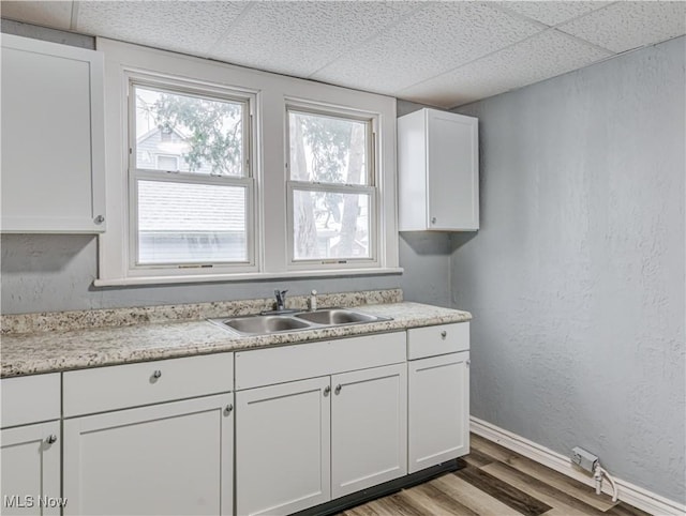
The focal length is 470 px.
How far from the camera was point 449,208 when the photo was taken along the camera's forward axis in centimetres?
305

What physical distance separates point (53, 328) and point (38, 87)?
1045 mm

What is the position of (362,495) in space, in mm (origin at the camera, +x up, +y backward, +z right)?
(-1194, -2342, 100)

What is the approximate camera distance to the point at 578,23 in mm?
2061

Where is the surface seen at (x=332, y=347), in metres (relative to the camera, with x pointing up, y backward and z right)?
(-0.42, -2.21, -0.05)

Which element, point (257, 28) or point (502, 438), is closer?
point (257, 28)

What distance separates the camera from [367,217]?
3.18m

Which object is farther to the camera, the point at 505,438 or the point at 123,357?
the point at 505,438

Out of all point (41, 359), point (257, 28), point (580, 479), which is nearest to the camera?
point (41, 359)

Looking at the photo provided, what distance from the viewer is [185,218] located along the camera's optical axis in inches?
99.9

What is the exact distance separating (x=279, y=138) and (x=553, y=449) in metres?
2.46

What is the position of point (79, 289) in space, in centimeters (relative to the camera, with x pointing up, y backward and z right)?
(-15, -221, -125)

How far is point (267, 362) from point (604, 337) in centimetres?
182

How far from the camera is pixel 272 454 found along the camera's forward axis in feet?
6.73

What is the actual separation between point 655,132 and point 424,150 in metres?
1.22

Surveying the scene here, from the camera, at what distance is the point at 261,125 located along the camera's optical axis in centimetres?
268

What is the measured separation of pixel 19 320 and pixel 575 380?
9.39 ft

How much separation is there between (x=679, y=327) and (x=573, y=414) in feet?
2.56

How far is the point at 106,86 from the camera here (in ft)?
7.41

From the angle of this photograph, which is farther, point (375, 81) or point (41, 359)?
point (375, 81)

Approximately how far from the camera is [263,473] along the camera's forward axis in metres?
2.03

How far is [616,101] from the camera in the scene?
8.03ft

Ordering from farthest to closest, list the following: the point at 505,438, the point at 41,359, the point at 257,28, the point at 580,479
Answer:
the point at 505,438, the point at 580,479, the point at 257,28, the point at 41,359
